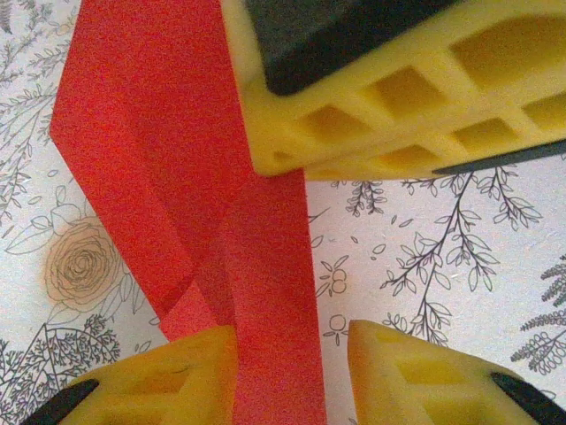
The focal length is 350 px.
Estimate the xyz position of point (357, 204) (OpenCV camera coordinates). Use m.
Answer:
(0.028, -0.003, 0.136)

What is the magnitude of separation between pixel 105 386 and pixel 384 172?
0.216ft

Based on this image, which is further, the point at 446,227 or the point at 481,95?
the point at 446,227

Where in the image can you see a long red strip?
(265, 292)

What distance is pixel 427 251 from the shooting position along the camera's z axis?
0.408 feet

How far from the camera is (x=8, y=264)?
6.28 inches

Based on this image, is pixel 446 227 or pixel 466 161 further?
pixel 446 227

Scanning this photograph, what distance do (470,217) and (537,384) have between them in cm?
5.6

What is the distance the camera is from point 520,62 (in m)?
0.04

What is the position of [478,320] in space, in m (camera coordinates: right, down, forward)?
(0.064, 0.036, 0.114)

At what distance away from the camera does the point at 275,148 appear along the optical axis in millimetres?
56

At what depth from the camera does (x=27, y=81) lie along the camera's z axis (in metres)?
0.20

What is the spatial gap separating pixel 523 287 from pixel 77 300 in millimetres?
173

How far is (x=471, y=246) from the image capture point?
0.400 ft

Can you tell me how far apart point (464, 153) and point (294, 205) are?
1.30 inches

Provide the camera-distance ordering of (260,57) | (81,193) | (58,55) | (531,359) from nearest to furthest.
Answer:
(260,57) < (531,359) < (81,193) < (58,55)

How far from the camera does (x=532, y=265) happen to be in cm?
11.6

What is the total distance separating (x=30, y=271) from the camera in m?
0.16
